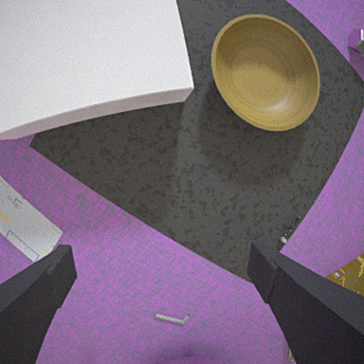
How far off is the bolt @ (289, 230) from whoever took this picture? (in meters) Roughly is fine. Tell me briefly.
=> The bolt @ (289, 230) sits 0.20m from the camera.
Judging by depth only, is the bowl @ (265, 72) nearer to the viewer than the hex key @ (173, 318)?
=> yes
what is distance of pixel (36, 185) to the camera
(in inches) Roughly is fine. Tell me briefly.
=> Pixel (36, 185) has a depth from the camera of 7in.
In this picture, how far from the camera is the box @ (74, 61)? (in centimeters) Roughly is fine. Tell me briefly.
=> Seen from the camera, the box @ (74, 61) lies at a depth of 11cm.
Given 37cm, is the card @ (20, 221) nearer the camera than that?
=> yes
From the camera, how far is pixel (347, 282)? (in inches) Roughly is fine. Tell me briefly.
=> Pixel (347, 282) appears at a camera distance of 9in.
